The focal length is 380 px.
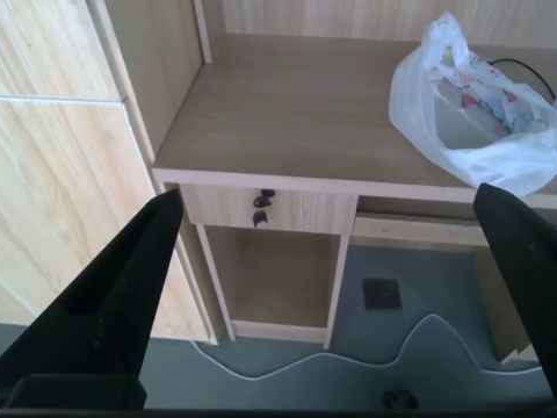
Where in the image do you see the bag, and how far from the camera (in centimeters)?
(477,110), 59.1 centimeters

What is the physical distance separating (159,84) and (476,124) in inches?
18.34

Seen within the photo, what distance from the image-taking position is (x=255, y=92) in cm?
62.9

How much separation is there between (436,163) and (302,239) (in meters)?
0.568

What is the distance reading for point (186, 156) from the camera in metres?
0.528

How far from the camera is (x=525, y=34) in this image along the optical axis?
27.74 inches

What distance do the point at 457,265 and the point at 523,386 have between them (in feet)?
1.080

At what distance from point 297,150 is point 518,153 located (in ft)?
0.884

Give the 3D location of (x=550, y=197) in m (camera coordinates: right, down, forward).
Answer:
(0.353, -0.014, 0.484)

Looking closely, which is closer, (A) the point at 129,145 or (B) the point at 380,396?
(A) the point at 129,145

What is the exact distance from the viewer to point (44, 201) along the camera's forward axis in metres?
0.578

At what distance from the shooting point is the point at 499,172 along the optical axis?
0.428 m

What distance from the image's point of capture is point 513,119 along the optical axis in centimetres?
54.9

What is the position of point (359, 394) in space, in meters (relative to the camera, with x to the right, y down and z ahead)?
(0.186, 0.428, 0.867)

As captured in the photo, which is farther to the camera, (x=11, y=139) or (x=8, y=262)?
(x=8, y=262)

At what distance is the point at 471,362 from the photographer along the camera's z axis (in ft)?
2.975

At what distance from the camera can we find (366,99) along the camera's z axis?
0.618 metres

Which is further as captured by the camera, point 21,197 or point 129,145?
point 21,197
